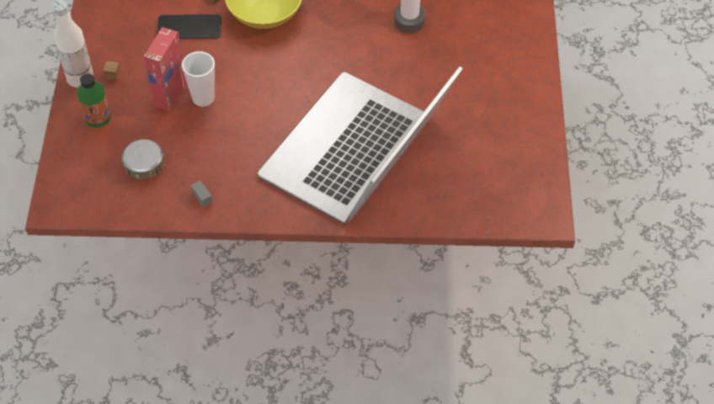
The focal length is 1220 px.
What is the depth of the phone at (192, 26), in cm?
276.4
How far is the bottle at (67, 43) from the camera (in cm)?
257.1
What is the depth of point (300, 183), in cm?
254.7
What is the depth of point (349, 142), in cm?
260.6
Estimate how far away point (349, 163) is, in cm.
257.6
